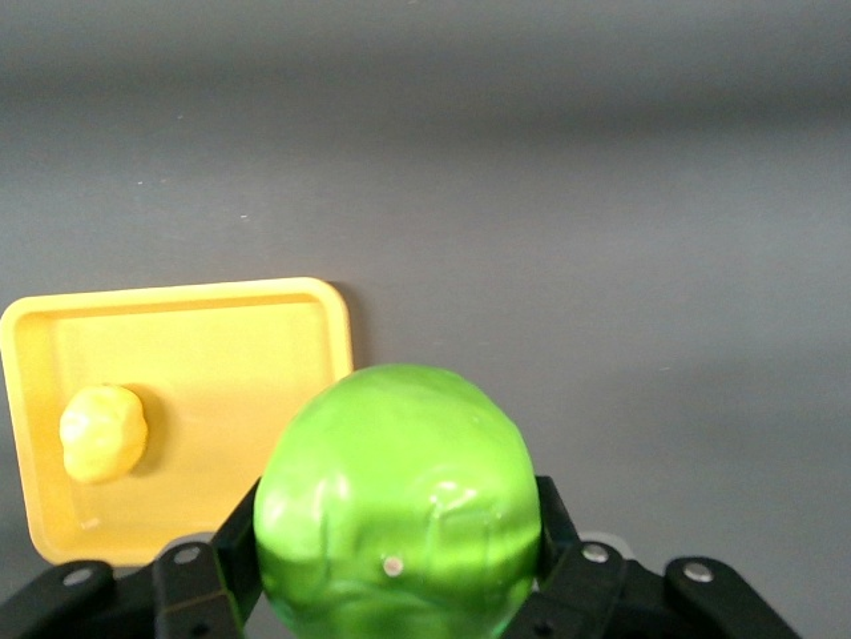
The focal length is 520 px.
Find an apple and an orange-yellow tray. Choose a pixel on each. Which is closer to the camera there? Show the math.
Apple: at (400, 499), depth ≈ 12.5 cm
Orange-yellow tray: at (200, 334), depth ≈ 48.7 cm
Depths: 12.5 < 48.7
Closer to the camera: apple
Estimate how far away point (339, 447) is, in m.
0.131
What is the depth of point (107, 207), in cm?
48.1
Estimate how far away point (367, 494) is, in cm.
12.4
